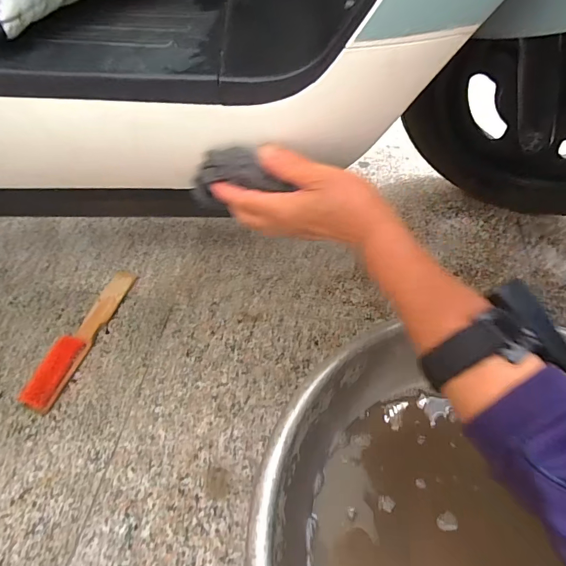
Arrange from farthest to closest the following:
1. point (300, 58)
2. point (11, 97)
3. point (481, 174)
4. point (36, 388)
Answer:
point (481, 174) → point (36, 388) → point (300, 58) → point (11, 97)

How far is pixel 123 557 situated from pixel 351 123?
1.476ft

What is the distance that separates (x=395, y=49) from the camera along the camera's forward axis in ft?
0.84

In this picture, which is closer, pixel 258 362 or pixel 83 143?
pixel 83 143

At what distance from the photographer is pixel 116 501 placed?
0.40 metres

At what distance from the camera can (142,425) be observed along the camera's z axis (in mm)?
447

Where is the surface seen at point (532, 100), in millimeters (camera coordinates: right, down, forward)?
(272, -199, 419)

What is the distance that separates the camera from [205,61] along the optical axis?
0.28 m

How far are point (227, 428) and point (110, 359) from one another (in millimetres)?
185

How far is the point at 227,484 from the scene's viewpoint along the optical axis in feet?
1.33

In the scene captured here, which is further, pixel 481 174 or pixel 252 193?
pixel 481 174

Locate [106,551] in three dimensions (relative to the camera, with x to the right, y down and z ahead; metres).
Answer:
(-0.173, 0.262, 0.376)

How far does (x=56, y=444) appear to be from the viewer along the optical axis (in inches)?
17.24

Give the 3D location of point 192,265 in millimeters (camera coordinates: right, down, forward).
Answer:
(-139, -27, 588)

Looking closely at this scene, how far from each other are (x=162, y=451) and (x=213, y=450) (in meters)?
0.06

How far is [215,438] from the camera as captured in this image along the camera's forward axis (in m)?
0.43

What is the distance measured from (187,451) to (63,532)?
137 mm

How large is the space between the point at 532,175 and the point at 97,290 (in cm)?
65.8

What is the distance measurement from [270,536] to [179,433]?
20.5 centimetres

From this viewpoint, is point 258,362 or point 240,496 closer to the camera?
point 240,496

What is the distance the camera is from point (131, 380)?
1.581 ft

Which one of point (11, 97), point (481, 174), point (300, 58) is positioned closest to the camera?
point (11, 97)

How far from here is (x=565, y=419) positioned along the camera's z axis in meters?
0.21
